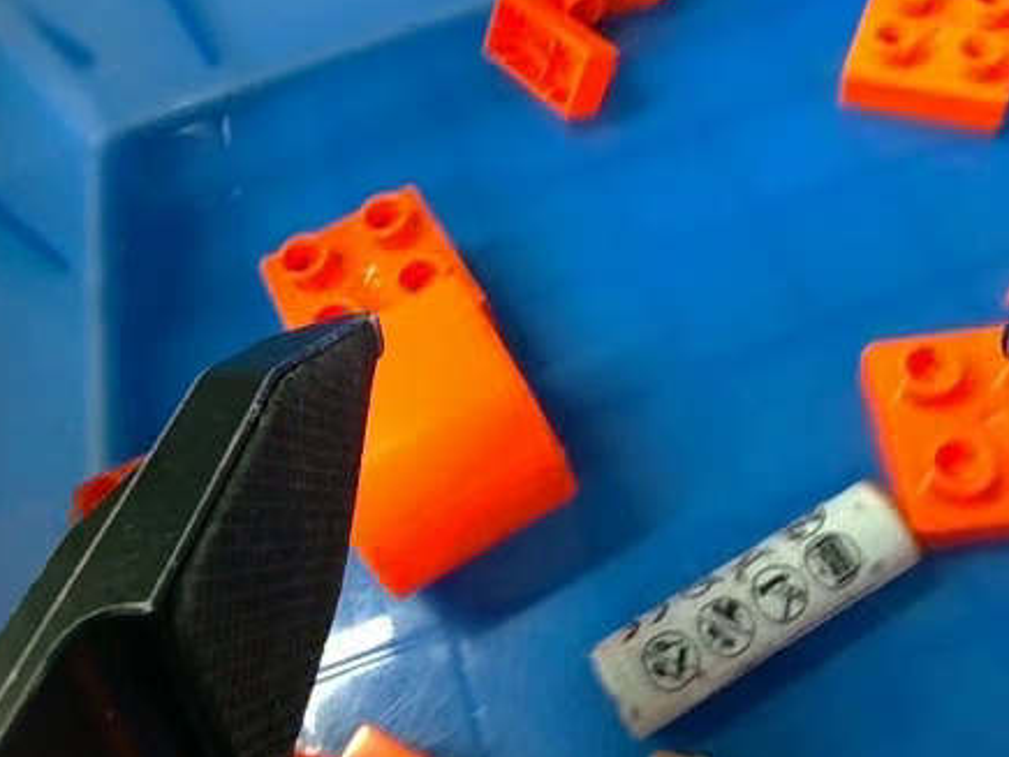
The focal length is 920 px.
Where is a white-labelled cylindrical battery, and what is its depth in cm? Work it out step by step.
Position in the image: (711, 633)
Edges: (612, 696), (899, 514)
Span in pixels = sqrt((899 - 612)^2 + (696 - 514)^2) = 340 px
Physical span: about 4.9 cm
Distance = focal length * physical span / span in pixels = 920 * 4.9 / 340 = 13.3 cm
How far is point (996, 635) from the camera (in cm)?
12.8
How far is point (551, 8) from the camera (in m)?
0.20
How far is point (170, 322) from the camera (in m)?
0.18
